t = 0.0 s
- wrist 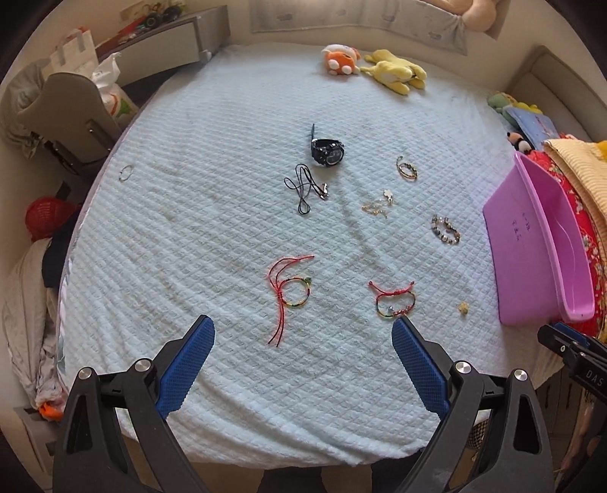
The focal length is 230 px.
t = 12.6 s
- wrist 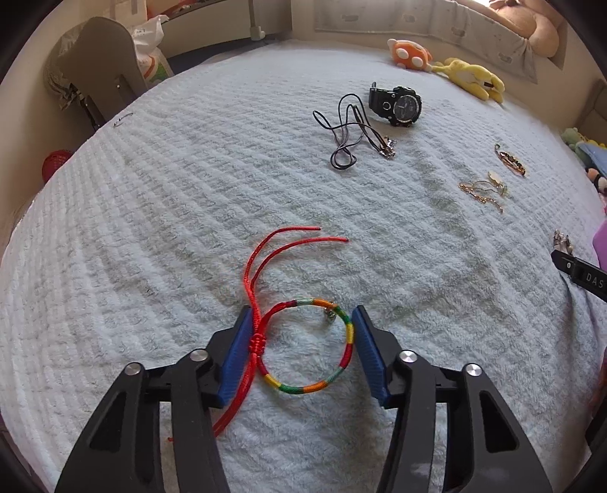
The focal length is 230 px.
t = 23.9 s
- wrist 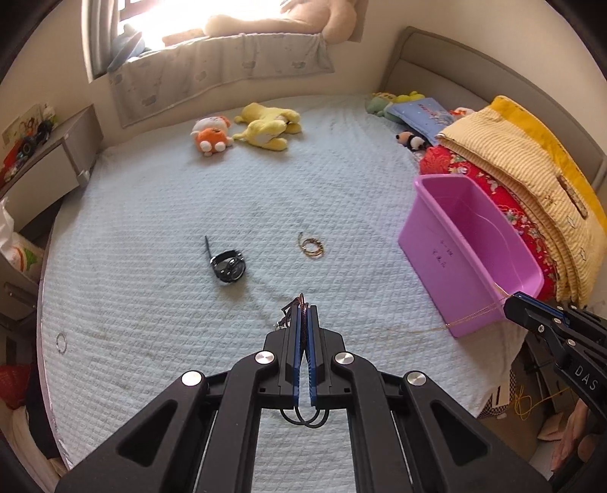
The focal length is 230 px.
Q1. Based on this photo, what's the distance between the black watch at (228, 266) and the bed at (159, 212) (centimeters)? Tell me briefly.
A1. Approximately 30.4 centimeters.

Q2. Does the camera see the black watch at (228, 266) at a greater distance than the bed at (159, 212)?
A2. No.

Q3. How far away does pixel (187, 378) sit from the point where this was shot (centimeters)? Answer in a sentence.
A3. It's about 6.3 centimeters away.

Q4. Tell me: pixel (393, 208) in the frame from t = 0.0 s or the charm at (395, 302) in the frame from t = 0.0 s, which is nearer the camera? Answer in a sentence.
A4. The charm at (395, 302) in the frame from t = 0.0 s is nearer.

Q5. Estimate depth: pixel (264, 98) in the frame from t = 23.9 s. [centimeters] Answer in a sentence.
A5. It's about 103.4 centimeters away.

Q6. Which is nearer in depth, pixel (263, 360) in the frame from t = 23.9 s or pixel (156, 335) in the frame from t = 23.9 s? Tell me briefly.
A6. Going with pixel (263, 360) in the frame from t = 23.9 s.

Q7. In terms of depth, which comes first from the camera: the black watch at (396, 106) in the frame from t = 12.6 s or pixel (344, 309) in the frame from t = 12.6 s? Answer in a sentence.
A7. Pixel (344, 309) in the frame from t = 12.6 s is closest.

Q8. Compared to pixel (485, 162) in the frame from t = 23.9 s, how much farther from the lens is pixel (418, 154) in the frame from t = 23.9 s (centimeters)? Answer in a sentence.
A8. Pixel (418, 154) in the frame from t = 23.9 s is farther by 37.0 centimeters.

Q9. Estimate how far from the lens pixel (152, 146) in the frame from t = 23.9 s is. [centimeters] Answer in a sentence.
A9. It's roughly 73.2 centimeters from the lens.

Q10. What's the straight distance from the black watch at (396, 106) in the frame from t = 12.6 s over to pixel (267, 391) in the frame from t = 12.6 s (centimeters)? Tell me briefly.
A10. Close to 29.4 centimeters.

